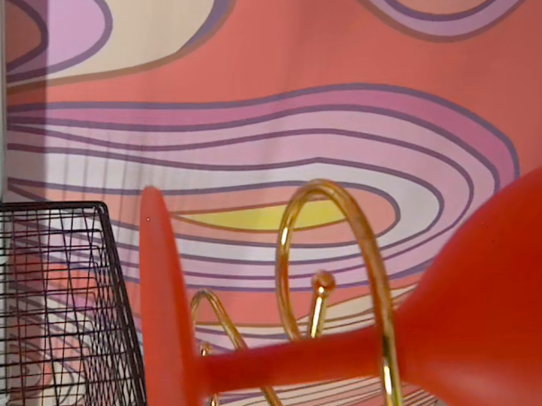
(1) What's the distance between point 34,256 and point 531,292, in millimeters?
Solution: About 339 mm, straight-line.
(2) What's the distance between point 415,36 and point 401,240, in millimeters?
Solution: About 175 mm, straight-line.
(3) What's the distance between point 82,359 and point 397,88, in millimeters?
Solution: About 324 mm, straight-line.
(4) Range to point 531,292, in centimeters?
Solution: 11.4 cm or so.
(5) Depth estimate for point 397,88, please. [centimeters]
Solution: Roughly 38.7 cm.
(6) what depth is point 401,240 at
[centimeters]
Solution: It's 48.3 cm away.
